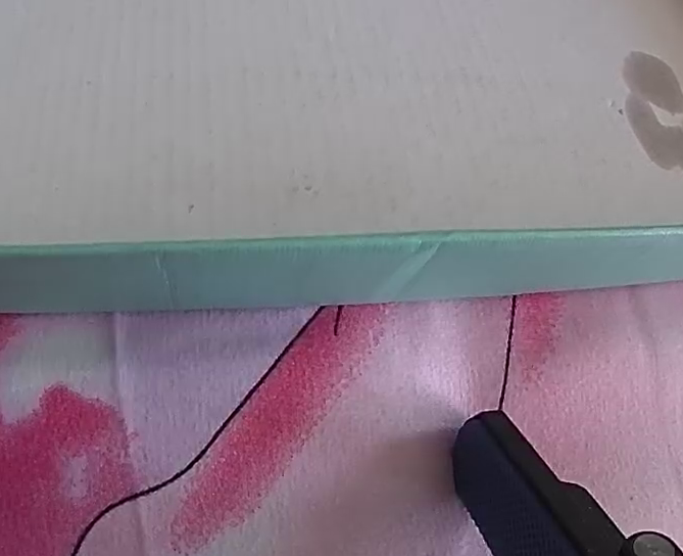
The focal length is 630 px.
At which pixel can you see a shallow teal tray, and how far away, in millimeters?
(308, 267), 98 millimeters

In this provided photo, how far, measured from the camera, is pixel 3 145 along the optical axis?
11.8 centimetres

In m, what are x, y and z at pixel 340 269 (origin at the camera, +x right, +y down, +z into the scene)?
(0.000, -0.001, 0.100)

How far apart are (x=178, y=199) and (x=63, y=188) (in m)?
0.024

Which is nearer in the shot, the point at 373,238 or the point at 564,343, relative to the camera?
the point at 373,238

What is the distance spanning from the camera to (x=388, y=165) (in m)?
0.133

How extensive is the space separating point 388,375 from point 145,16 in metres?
0.102

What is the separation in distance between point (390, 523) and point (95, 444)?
0.174 ft

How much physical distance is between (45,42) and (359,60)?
0.252 ft

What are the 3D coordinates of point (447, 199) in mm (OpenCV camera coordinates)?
(23, -16, 133)

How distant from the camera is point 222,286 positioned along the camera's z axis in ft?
0.330

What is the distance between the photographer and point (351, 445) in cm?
10.9

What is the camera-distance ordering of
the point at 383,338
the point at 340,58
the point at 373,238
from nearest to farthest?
1. the point at 373,238
2. the point at 383,338
3. the point at 340,58

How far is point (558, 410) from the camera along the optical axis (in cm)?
12.0

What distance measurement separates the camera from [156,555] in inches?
3.68

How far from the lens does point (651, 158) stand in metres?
0.151

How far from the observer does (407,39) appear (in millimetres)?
151

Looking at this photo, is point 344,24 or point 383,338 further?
point 344,24
